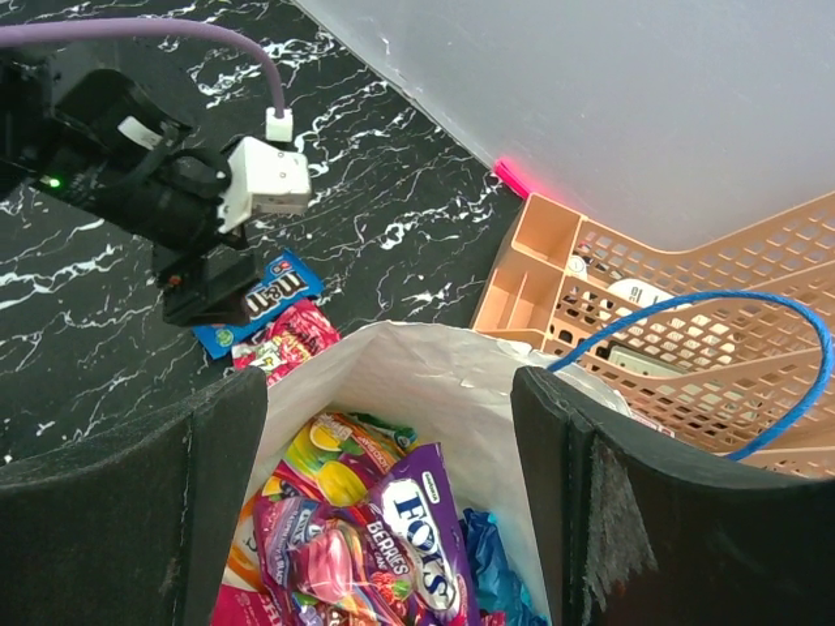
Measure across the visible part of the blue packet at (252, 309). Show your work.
Physical size ≈ 13.1 cm
Edge pixels: (204, 346), (308, 268)
Size in the image = √((308 − 204)² + (346 − 268)²) = 130 px
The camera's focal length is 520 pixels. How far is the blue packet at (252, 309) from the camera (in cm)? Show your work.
Distance from the camera = focal length × physical size / size in the image = 520 × 13.1 / 130 = 52.4 cm
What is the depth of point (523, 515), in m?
0.387
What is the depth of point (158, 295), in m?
0.521
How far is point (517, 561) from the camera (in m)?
0.397
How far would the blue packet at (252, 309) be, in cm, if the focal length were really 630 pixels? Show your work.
Distance from the camera = focal length × physical size / size in the image = 630 × 13.1 / 130 = 63.5 cm
